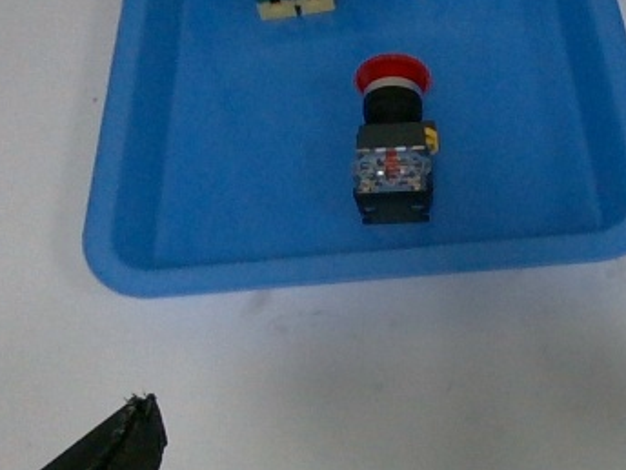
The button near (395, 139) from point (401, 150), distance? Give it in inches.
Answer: About 0.3 inches
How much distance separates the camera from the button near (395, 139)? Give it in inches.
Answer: About 13.2 inches
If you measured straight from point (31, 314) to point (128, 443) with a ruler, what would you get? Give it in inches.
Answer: About 11.7 inches
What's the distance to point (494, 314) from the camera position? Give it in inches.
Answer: About 12.6 inches
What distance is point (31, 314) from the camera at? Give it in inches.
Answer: About 14.4 inches
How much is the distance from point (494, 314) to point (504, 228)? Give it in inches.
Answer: About 1.7 inches
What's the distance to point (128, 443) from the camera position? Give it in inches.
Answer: About 3.6 inches
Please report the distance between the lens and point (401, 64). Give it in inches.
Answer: About 13.9 inches
